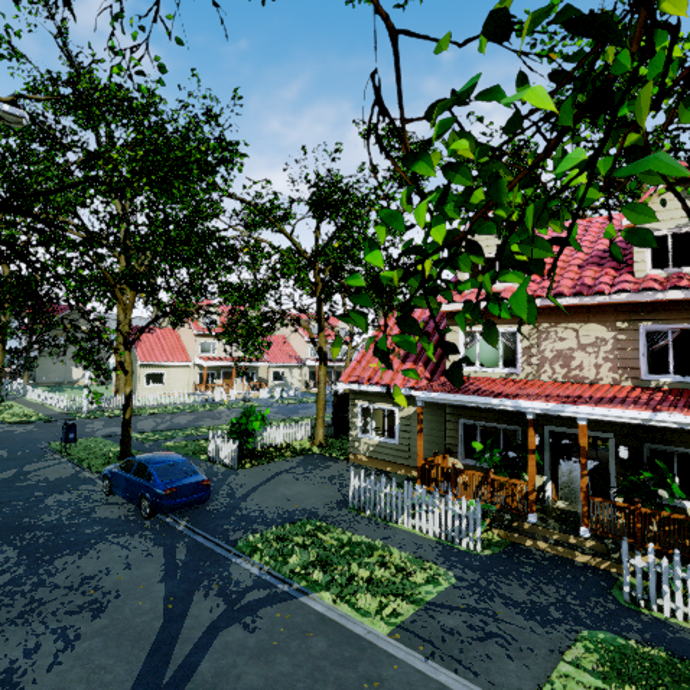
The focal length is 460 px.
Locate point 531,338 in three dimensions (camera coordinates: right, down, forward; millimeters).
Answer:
(5550, -264, 14552)

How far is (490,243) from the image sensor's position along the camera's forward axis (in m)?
15.4

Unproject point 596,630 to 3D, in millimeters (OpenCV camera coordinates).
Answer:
(4270, 4860, 8818)

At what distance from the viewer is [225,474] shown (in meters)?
17.4

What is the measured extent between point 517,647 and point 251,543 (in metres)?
6.15

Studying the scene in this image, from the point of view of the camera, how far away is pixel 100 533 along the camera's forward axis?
1163 cm

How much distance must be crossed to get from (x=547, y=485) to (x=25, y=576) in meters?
13.3

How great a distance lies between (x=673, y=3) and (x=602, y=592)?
11.3 m

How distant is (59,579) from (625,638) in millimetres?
10464

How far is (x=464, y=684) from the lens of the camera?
7.34 meters

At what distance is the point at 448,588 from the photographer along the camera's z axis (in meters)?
9.94

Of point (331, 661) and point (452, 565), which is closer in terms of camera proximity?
point (331, 661)

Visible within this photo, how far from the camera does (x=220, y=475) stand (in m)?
17.2

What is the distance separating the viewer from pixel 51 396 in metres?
34.2

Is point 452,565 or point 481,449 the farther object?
point 481,449

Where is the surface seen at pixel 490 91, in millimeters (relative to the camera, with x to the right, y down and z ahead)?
(435, -774, 1395)

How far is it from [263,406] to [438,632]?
33.5 m

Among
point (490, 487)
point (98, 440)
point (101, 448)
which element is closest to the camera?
point (490, 487)

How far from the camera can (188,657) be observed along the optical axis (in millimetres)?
7309

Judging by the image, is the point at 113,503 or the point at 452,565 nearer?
the point at 452,565

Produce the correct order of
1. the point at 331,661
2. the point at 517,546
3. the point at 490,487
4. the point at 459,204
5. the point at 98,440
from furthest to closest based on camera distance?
1. the point at 98,440
2. the point at 490,487
3. the point at 517,546
4. the point at 331,661
5. the point at 459,204

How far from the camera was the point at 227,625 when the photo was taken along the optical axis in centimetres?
822

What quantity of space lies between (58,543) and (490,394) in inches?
459
